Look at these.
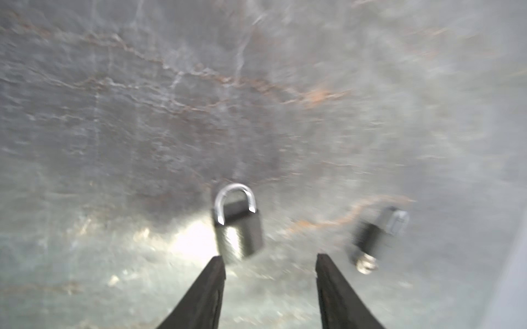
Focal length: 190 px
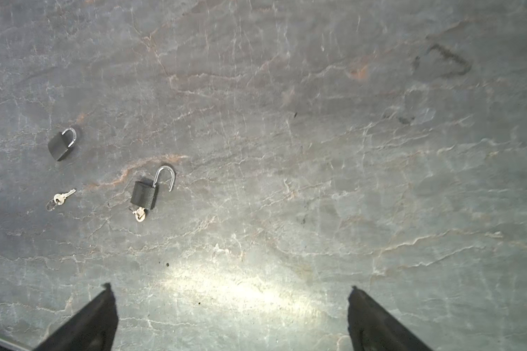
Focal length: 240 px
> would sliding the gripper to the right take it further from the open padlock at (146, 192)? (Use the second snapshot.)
yes
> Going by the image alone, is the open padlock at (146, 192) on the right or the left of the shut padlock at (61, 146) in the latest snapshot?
right
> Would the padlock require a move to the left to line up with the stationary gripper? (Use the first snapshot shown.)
no
